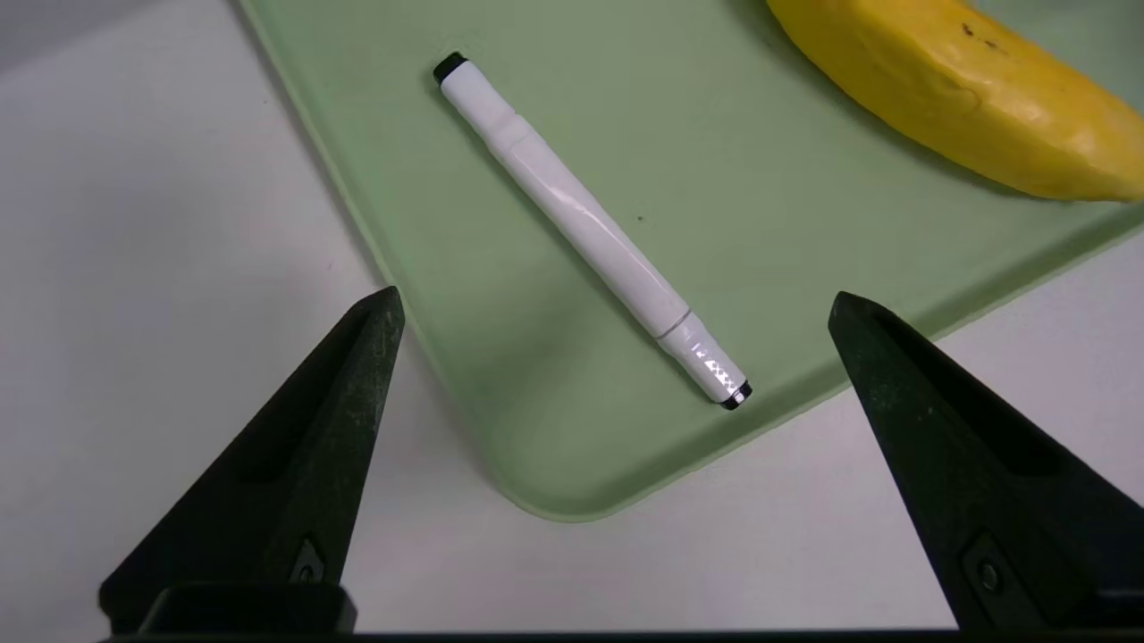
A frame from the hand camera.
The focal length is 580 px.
Please work out how wide the marker is.
1.6 centimeters
How far away from the viewer does the marker sit?
19.5 centimeters
How long is the marker physically?
15.6 centimeters
